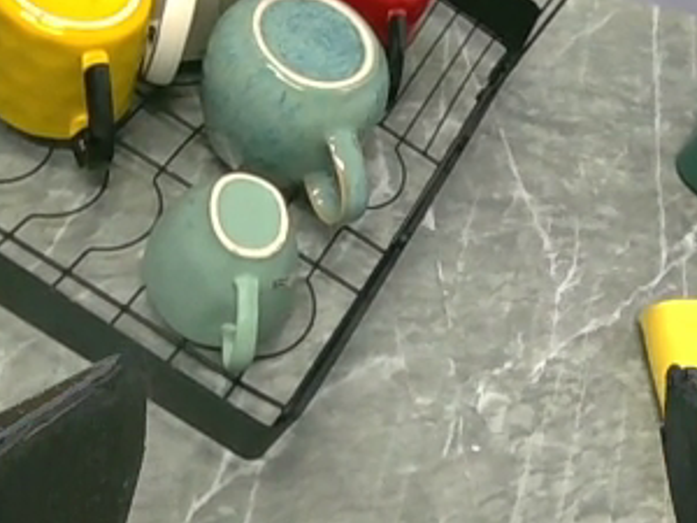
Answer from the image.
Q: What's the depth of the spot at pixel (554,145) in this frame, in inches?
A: 27.8 in, roughly.
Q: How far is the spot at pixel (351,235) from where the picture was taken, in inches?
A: 23.2 in or so.
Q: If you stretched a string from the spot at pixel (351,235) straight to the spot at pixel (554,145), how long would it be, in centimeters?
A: About 21.2 cm.
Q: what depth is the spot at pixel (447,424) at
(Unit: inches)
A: Approximately 21.8 in.
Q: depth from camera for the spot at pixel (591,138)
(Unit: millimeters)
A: About 724 mm.
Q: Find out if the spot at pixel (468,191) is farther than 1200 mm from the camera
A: No.
